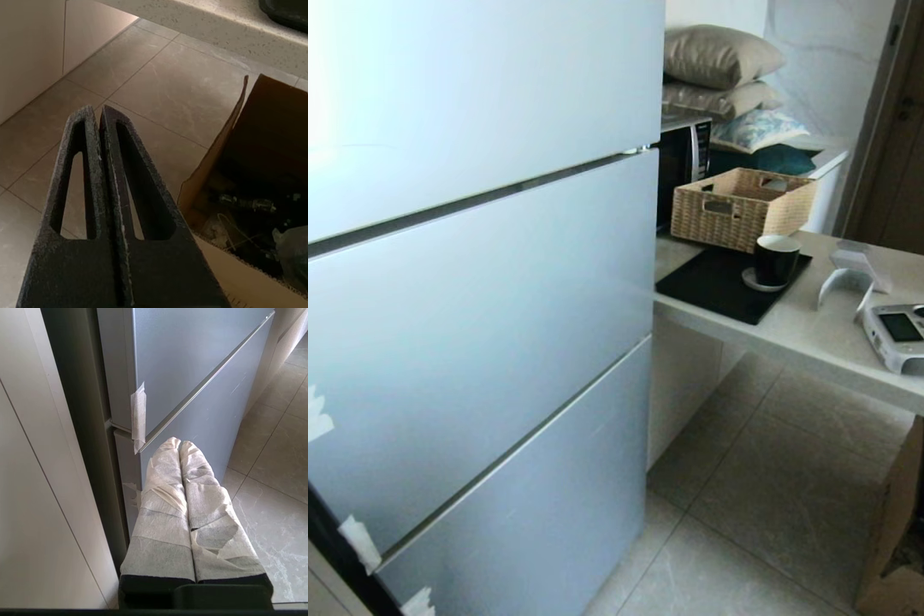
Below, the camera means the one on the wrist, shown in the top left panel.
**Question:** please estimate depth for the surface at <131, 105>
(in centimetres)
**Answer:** 160.7 cm

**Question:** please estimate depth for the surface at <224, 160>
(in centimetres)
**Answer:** 136.6 cm

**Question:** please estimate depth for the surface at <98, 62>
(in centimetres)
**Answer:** 175.5 cm

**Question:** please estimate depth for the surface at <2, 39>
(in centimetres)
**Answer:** 110.8 cm

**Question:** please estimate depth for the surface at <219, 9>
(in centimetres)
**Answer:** 50.5 cm

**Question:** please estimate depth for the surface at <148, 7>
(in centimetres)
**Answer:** 52.7 cm

